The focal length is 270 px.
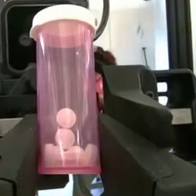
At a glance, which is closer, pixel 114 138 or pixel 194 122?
pixel 114 138

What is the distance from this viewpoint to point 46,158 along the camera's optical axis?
0.093m

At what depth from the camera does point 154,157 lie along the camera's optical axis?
75 mm

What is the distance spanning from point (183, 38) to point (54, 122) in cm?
51.3

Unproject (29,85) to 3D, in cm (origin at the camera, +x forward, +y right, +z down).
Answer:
(16.8, -4.4, -0.8)

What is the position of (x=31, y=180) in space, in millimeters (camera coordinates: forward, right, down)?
(78, -20, 24)

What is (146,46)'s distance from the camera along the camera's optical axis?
15.597ft

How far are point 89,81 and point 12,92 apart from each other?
0.262 feet

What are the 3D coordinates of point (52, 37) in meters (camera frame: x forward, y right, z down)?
(0.100, -0.017, -0.023)

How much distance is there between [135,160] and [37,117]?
43 mm

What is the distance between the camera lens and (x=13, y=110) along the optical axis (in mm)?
157

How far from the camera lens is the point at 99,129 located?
0.098m

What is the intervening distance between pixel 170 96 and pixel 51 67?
0.118 meters

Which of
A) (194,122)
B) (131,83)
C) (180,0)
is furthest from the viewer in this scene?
(180,0)

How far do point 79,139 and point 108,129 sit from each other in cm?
1.1

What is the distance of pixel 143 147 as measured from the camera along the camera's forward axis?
0.080 metres

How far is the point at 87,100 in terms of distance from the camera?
3.90 inches

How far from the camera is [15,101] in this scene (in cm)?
15.7

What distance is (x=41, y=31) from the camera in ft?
0.334

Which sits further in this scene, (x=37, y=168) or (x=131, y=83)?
(x=131, y=83)

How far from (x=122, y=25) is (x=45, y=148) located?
4.745 meters

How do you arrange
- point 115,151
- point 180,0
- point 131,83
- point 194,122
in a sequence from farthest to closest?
point 180,0
point 194,122
point 131,83
point 115,151

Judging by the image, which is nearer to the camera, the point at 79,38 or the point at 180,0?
the point at 79,38
